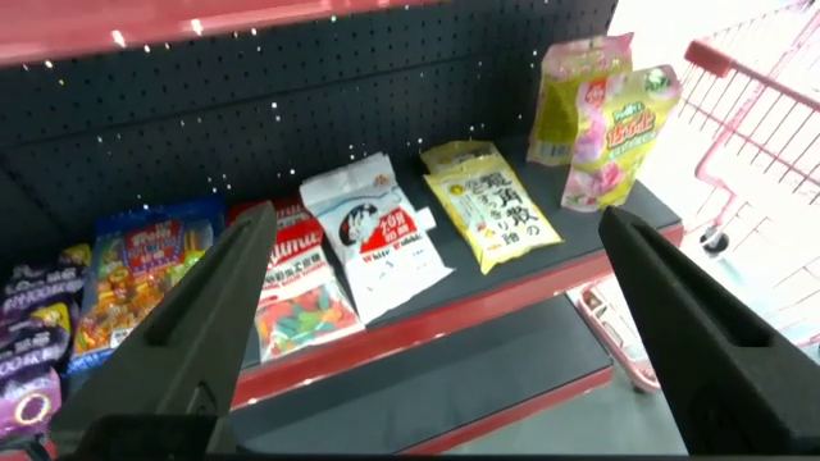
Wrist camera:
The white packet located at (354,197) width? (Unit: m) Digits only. 0.126
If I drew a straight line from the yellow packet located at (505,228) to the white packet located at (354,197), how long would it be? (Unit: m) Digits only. 0.220
